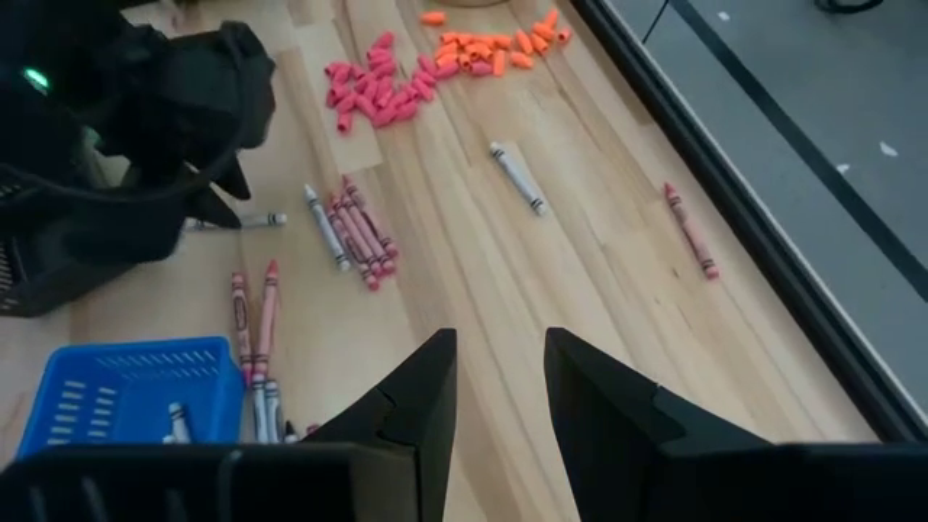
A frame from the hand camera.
gripper pushed 100 millimeters where it points... still short of the blue basket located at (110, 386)?
yep
Distance the end effector must still advance to draw level with the magenta crayon located at (706, 263)? Answer in millimetres. Number only.
254
Gripper needs to go left or right to reach the magenta crayon located at (706, 263)?
right
Need the left-right offset of the blue basket wrt the fingertips. Answer in millimetres. Number only. Use signs: + is left.
254
